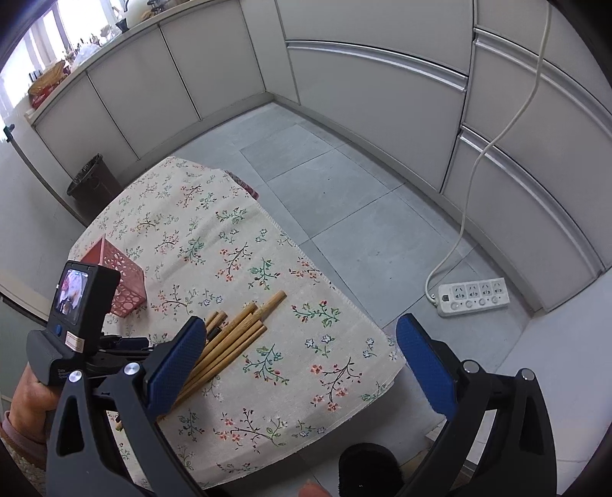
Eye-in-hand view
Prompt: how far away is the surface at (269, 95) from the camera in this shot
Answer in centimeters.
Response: ~115.0 cm

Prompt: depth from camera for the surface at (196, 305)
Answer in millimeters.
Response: ~286 mm

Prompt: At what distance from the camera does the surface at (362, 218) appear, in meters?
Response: ~0.641 m

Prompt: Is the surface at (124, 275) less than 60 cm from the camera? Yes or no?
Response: yes

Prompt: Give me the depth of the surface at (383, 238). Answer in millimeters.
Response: ~597 mm

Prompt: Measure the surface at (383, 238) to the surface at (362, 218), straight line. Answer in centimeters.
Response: ~8.6 cm

